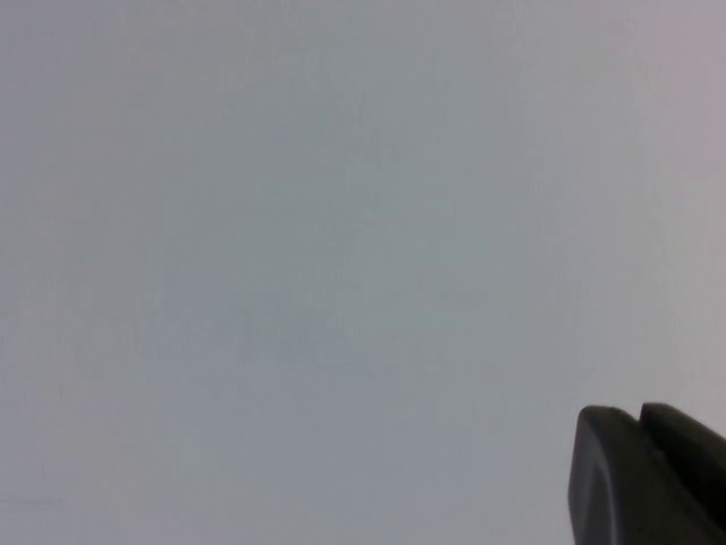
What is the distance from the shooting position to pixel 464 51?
423mm

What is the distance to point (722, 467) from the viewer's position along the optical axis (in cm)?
8.8

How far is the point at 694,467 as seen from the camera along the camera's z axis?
0.296 ft

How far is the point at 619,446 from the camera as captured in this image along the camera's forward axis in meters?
0.094

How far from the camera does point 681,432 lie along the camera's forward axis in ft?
0.324

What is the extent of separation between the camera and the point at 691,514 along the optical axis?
78mm

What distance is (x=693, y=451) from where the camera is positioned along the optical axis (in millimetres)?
93
